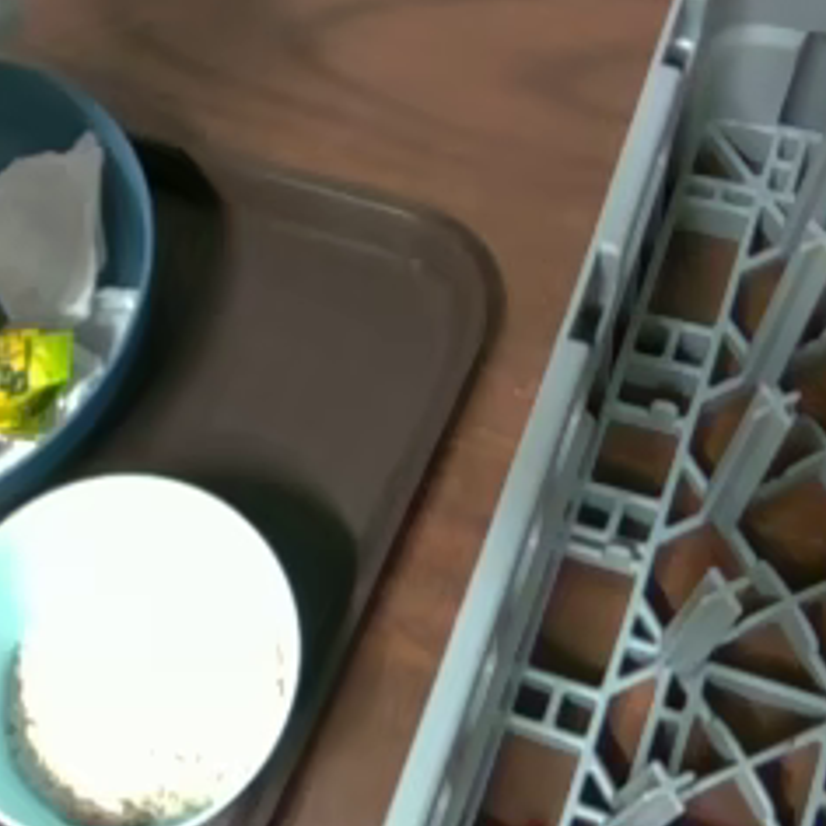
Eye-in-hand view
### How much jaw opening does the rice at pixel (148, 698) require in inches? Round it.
4

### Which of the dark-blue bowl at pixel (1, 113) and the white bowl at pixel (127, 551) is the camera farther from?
dark-blue bowl

